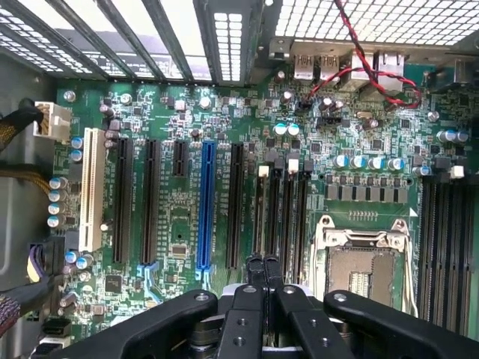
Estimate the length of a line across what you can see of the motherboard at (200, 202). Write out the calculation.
True size ≈ 27.1 cm
Edges: (51, 211), (422, 189)
Apparent size = √((422 - 51)² + (211 - 189)²) = 372 px
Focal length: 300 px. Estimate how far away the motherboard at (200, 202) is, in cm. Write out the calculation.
Depth = focal length · true size / apparent size = 300 · 27.1 / 372 = 21.9 cm
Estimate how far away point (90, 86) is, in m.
0.214
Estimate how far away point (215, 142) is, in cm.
20.7
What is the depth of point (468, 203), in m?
0.217
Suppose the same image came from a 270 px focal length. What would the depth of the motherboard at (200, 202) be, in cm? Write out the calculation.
Depth = focal length · true size / apparent size = 270 · 27.1 / 372 = 19.7 cm
